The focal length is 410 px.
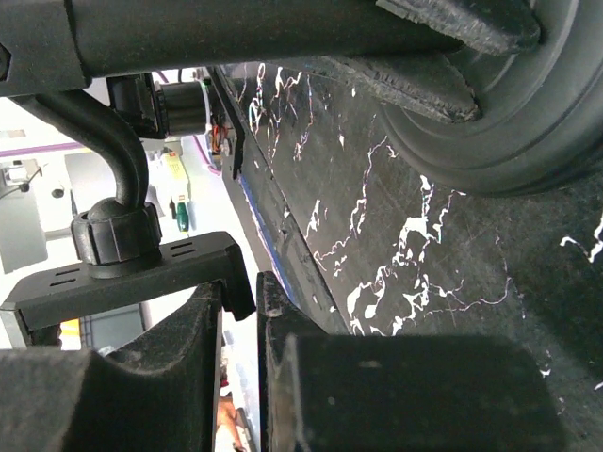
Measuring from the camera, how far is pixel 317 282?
309 mm

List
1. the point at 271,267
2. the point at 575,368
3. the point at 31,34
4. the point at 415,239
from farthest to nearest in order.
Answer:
the point at 271,267 → the point at 415,239 → the point at 575,368 → the point at 31,34

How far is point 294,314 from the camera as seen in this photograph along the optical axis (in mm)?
99

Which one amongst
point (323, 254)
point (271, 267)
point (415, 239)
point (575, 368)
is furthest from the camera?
point (271, 267)

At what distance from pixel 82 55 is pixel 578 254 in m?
0.142

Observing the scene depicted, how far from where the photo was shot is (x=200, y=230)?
31.44 inches

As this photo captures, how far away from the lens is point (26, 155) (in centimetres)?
73.0

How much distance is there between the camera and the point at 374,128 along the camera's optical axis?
0.206m

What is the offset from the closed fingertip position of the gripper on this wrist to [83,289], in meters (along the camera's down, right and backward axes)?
(0.000, -0.043, 0.033)

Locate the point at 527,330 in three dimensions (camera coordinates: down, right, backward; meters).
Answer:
(0.036, 0.077, -0.146)

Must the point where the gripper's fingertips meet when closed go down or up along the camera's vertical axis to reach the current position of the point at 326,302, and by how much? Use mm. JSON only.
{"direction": "down", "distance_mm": 37}

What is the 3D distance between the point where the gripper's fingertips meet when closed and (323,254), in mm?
142

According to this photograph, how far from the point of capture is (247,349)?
23.14 inches

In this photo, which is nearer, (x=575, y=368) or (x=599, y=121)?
(x=599, y=121)

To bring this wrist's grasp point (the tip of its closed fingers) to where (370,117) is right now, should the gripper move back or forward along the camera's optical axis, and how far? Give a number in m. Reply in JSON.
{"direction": "forward", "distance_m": 0.059}

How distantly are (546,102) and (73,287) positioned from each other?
13.9 centimetres

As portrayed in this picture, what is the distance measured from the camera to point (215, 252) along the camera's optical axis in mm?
131

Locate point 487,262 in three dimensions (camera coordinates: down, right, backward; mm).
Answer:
(13, 68, -157)

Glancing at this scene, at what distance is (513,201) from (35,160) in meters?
1.041

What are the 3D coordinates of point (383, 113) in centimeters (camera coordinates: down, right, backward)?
(-4.7, 3.4, -17.4)

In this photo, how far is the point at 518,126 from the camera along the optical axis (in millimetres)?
117

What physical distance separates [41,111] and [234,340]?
24.54 inches

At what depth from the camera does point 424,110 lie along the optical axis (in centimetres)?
12.1

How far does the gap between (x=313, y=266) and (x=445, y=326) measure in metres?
0.139

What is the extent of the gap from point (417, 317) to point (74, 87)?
0.174 m

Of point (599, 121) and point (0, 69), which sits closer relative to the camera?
point (0, 69)

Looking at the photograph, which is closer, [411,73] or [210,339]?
[210,339]
